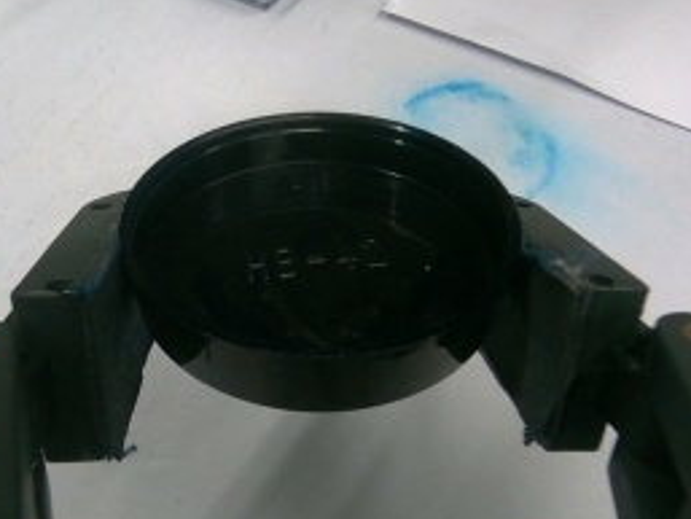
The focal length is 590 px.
Input: Of the two, the spot at pixel (625, 480) and the spot at pixel (455, 6), which one is farther back?
Output: the spot at pixel (455, 6)
Input: Would you say the spot at pixel (533, 474) lies more than 30 centimetres from where the camera is? Write 1 for yes and 0 for no.
Output: 0
Input: What is the direct line distance between the spot at pixel (455, 6) and the spot at pixel (294, 108)?
Output: roughly 7.0 centimetres
